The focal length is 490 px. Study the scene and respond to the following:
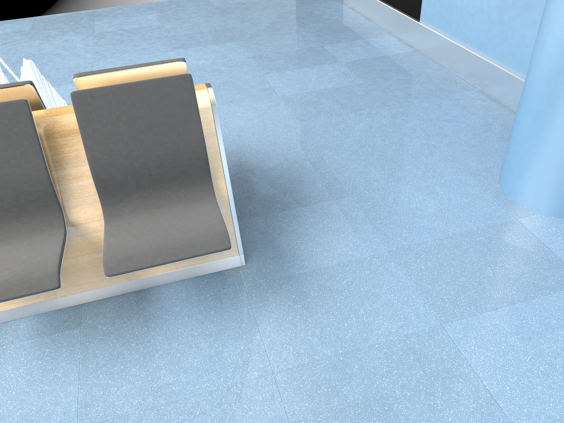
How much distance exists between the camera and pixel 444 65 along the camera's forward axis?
14.0 ft

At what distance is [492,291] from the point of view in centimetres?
219

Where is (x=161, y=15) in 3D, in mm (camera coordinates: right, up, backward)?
(-1483, 2403, -5993)

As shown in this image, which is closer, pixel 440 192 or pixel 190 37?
pixel 440 192

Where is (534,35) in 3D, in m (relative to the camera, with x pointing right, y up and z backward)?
(1.67, 1.17, -3.24)

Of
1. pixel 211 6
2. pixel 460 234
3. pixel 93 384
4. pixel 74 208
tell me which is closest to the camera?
pixel 93 384

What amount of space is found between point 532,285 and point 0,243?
90.9 inches

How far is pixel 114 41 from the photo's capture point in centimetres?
529

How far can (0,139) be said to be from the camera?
1.93 meters

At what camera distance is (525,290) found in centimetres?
218

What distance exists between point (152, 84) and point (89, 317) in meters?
1.06

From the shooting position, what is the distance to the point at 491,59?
12.1 ft

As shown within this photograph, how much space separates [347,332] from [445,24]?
3175mm

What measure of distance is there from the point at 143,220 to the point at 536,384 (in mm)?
1679

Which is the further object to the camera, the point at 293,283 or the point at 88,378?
the point at 293,283

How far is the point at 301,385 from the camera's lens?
1860mm

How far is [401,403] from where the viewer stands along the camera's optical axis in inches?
70.1

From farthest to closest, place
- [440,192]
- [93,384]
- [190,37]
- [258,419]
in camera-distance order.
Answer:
[190,37]
[440,192]
[93,384]
[258,419]

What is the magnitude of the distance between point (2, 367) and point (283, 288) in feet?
3.97

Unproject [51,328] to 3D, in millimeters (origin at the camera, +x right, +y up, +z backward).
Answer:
(-1012, -514, -2144)

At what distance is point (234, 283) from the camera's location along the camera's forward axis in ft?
7.56

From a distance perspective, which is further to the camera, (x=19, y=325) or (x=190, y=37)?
(x=190, y=37)

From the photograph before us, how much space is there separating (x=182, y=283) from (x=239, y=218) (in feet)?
1.78
